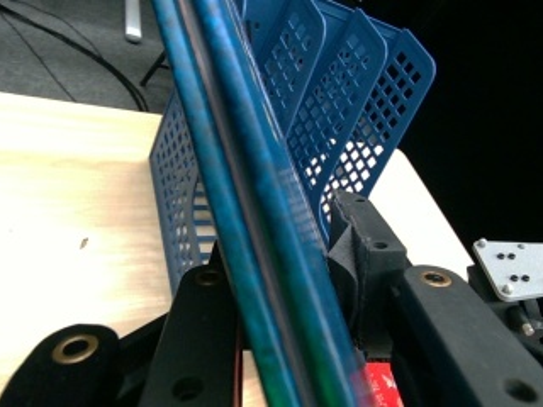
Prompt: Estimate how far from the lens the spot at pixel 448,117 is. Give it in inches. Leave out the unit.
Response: 57.9

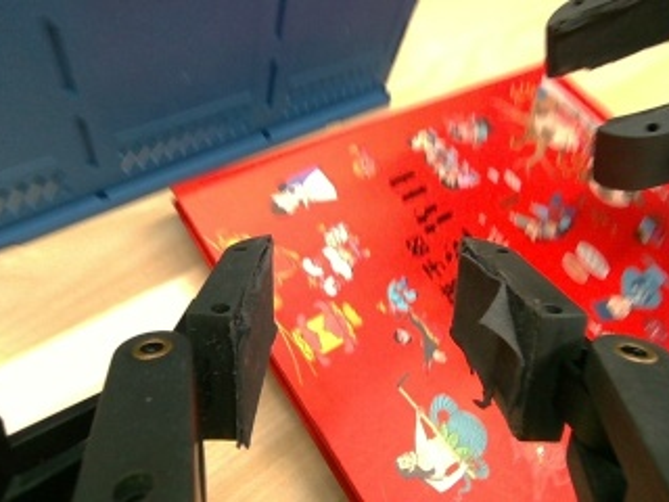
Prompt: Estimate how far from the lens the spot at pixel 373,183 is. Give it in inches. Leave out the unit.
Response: 7.6

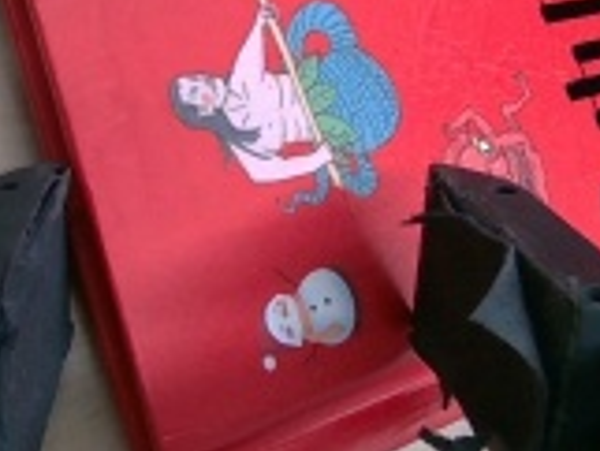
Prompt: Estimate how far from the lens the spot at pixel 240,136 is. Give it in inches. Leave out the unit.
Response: 4.2

